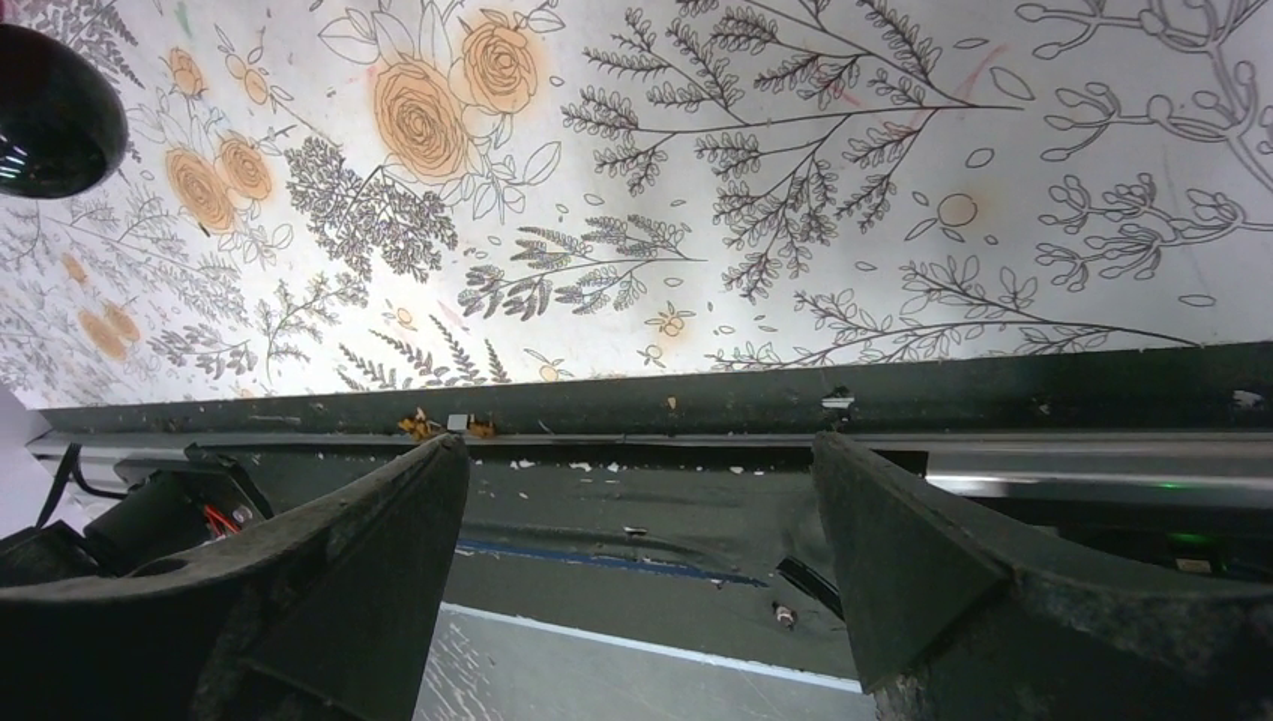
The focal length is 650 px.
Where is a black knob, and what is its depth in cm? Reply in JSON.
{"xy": [63, 126], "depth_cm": 11.8}
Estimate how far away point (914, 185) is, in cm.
16.6
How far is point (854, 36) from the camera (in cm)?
15.3
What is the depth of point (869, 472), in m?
0.114
